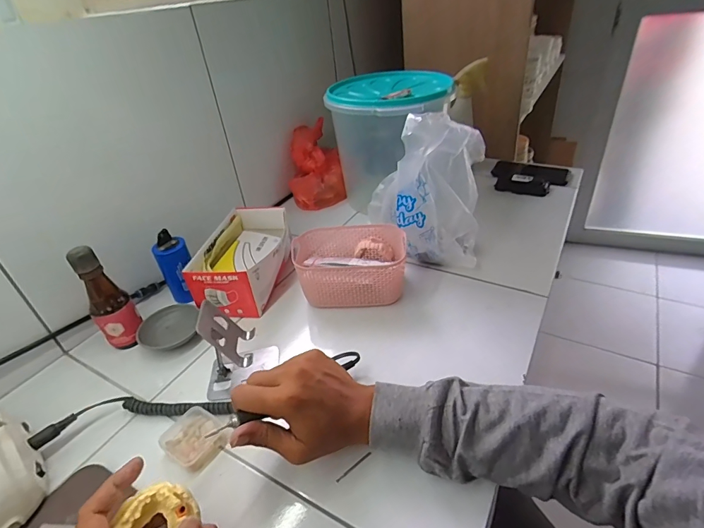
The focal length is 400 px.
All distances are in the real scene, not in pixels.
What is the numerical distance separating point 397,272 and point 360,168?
1.091 ft

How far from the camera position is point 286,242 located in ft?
2.11

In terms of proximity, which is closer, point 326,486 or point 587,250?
point 326,486

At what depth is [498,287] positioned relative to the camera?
0.60 meters

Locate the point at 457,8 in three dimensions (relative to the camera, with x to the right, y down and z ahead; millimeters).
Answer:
(236, -571, 885)

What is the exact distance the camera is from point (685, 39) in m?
1.16

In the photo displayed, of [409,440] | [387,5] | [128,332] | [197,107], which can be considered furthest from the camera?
[387,5]

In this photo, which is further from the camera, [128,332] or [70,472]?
[128,332]

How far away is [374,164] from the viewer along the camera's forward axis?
2.640ft

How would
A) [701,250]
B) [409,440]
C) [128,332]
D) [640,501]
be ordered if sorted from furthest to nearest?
[701,250]
[128,332]
[409,440]
[640,501]

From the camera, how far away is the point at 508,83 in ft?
2.99

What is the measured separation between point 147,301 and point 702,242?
6.581 ft

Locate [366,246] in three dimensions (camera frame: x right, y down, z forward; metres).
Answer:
(0.023, -0.028, 0.633)

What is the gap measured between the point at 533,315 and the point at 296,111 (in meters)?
0.69

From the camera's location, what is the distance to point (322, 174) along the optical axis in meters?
0.88

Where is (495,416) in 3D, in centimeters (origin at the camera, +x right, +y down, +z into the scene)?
(13.5, 14.4, 37.2)

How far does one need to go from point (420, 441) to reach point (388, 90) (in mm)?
676

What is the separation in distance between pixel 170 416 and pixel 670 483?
483 millimetres

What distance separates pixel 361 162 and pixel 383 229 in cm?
23.2

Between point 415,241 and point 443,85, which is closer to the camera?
point 415,241

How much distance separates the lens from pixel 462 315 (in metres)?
0.60

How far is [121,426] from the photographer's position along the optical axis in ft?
1.54

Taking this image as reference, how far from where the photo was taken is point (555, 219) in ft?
2.72
